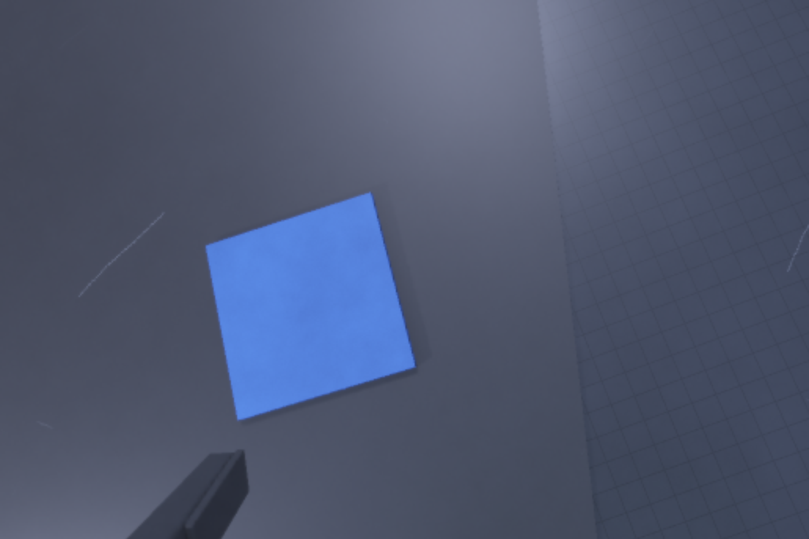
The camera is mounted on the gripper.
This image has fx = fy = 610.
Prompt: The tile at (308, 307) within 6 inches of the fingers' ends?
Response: no

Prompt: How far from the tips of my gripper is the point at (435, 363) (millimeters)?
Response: about 246 millimeters

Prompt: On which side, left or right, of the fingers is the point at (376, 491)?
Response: left

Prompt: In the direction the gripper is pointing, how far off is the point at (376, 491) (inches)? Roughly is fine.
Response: about 8 inches

